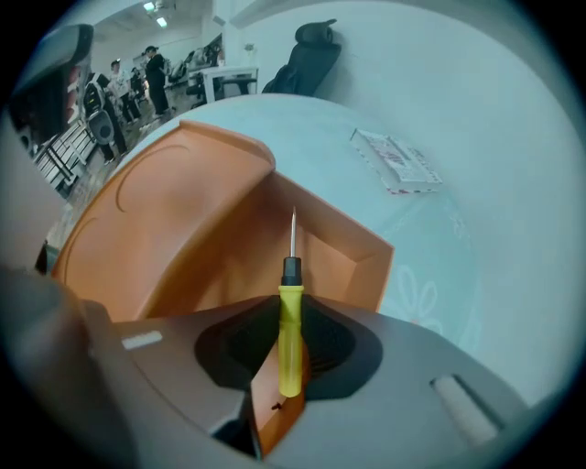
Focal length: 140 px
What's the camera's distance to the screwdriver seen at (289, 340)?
94 mm or so.
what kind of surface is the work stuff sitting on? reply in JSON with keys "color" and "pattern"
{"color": "pale blue", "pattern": "faint white flower outlines"}
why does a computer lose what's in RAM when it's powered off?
RAM is volatile, so it needs constant power to hold its data.
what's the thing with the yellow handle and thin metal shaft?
a screwdriver
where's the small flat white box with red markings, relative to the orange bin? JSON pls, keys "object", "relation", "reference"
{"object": "flat white box with red markings", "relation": "next to", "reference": "orange bin"}
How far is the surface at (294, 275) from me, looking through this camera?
The surface at (294, 275) sits about 109 mm away.
